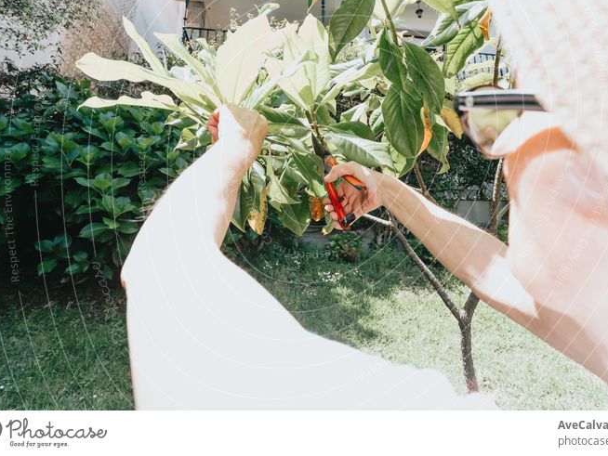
Taking its longest dimension, the large green leaf at pixel column 141, row 75 measures about 20.0 centimeters.
Taking its longest dimension, the pruning shears at pixel column 331, row 186 measures about 17.3 centimeters.
Of the sunglasses at pixel column 491, row 113 and the pruning shears at pixel column 331, row 186, the lower depth value goes to the sunglasses.
The span of the pruning shears at pixel column 331, row 186 from edge to edge is 5.3 centimeters.
